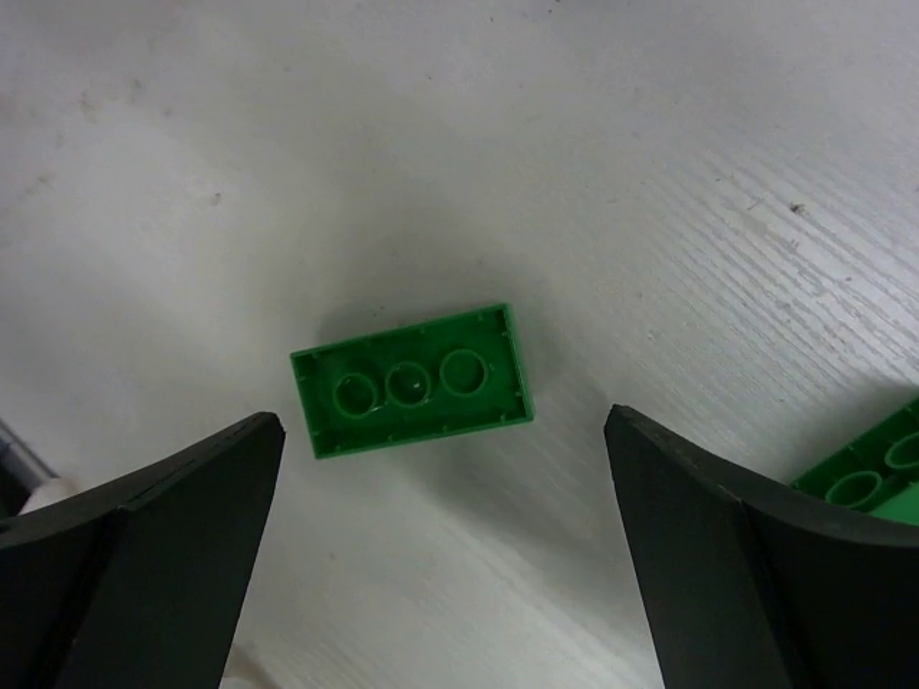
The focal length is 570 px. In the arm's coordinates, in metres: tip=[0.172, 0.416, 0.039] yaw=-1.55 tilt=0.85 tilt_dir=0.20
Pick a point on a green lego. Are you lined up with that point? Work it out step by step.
Green lego: pixel (435, 379)
Spot straight below the gripper: (445, 419)
Offset right in the image: about -0.003 m
Offset up in the image: about 0.011 m
Image right, in the arm's axes = (cos(yaw), sin(yaw)) = (cos(-1.55), sin(-1.55)) = (0.021, -1.000)
Image up, in the arm's axes = (-sin(yaw), cos(yaw)) = (1.000, 0.021)
Move = offset right * image right + offset up * image up = -0.003 * (0.021, -1.000) + 0.011 * (1.000, 0.021) = (0.011, 0.003) m
New position = tip + move = (0.172, 0.416) + (0.011, 0.003) = (0.183, 0.419) m
Distance to move = sqrt(0.011^2 + 0.003^2) = 0.011 m
Lined up (within 0.02 m)? 0.011 < 0.02, so yes
